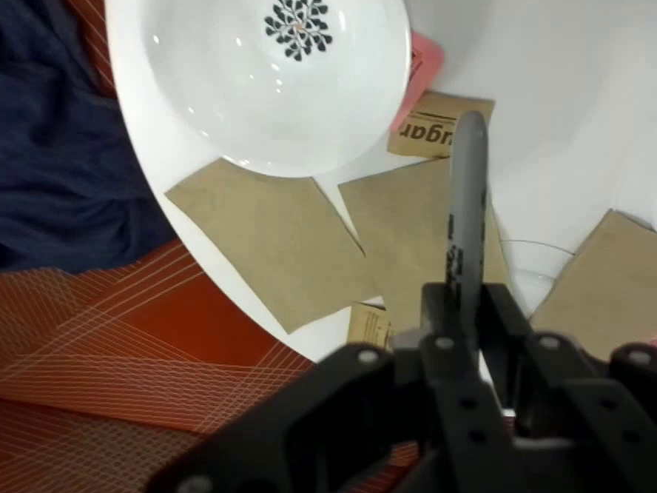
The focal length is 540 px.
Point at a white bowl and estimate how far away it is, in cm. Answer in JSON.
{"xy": [280, 64], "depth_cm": 35.8}
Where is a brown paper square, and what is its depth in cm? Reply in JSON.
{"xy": [270, 222], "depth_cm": 43.3}
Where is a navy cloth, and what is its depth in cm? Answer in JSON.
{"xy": [14, 166], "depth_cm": 69.9}
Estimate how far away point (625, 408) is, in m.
0.10
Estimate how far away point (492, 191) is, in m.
0.40
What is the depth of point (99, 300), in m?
0.88
